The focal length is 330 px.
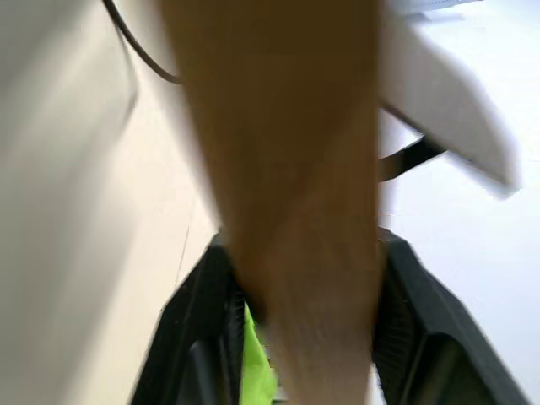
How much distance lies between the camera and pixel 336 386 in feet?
0.27

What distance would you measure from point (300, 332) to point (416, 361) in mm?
22

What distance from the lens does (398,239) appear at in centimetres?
7.5

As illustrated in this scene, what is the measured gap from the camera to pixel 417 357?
0.06 metres

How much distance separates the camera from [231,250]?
63mm

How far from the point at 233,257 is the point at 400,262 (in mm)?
33

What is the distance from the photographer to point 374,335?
71mm

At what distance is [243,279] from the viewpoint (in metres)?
0.07

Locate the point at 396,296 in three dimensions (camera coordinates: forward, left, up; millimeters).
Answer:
(62, -25, -18)

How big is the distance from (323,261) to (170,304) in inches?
1.23

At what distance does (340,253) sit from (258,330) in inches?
1.14

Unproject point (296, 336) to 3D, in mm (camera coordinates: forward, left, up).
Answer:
(70, -7, -28)

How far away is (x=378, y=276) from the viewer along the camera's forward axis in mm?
63

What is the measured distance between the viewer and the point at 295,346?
7.2 cm

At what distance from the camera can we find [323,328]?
0.07m

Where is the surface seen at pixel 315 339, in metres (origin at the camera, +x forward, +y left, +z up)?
(0.070, -0.011, -0.029)

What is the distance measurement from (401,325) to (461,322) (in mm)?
10
